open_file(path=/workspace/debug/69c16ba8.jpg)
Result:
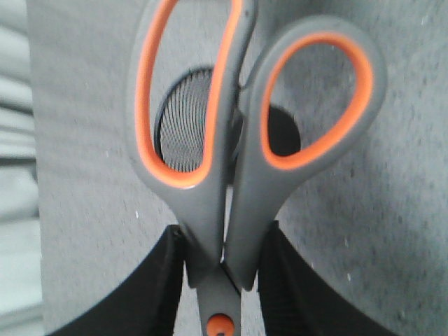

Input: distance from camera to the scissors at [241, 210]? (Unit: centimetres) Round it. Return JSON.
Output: {"estimate_cm": 11}
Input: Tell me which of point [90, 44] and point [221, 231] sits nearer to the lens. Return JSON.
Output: {"estimate": "point [221, 231]"}
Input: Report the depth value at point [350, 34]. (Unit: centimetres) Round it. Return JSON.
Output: {"estimate_cm": 10}
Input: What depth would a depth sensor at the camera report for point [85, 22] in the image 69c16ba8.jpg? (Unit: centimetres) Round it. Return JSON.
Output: {"estimate_cm": 55}
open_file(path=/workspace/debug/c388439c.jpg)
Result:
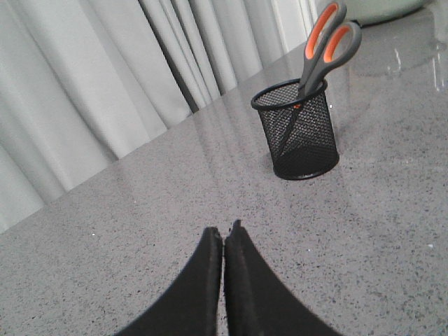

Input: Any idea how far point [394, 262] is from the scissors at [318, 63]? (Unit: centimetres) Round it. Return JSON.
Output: {"estimate_cm": 22}
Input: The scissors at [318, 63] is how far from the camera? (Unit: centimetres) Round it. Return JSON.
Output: {"estimate_cm": 39}
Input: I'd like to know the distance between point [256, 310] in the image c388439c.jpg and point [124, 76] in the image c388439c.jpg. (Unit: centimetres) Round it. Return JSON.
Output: {"estimate_cm": 66}
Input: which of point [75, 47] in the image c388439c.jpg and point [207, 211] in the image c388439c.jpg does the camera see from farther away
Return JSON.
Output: {"estimate": "point [75, 47] in the image c388439c.jpg"}
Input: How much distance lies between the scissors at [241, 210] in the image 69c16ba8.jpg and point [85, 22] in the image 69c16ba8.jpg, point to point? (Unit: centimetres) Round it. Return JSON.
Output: {"estimate_cm": 54}
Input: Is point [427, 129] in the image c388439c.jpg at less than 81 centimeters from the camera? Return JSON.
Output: {"estimate": true}
